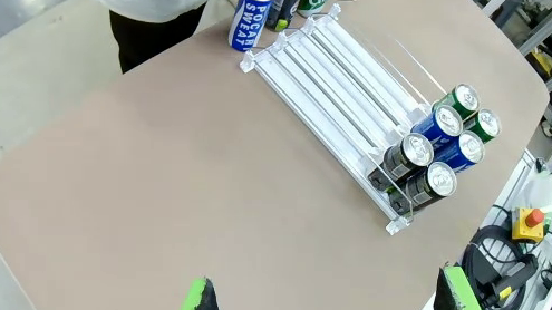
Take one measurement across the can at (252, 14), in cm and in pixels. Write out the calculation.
Real size ≈ 5.0 cm
Edge pixels: (235, 9), (265, 19)
Size in the image = √((265 − 235)² + (19 − 9)²) = 32 px
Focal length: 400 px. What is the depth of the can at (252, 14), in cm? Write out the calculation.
Distance from the camera = focal length × real size / size in the image = 400 × 5.0 / 32 = 62.5 cm
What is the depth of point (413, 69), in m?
0.79
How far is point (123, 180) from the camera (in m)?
0.54
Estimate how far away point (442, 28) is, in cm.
87.9
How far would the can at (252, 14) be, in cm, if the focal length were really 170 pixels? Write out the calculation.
Distance from the camera = focal length × real size / size in the image = 170 × 5.0 / 32 = 26.6 cm
